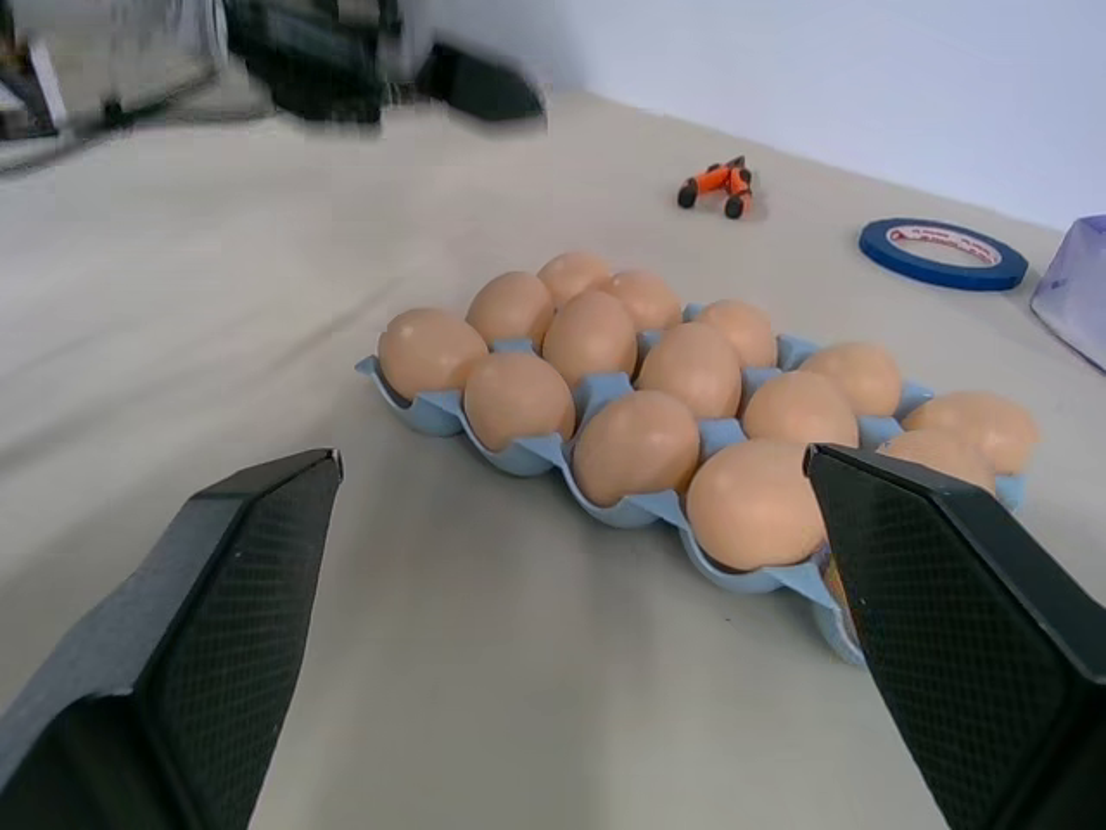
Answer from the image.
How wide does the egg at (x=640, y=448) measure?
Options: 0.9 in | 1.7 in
1.7 in

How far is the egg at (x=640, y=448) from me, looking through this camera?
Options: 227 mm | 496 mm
227 mm

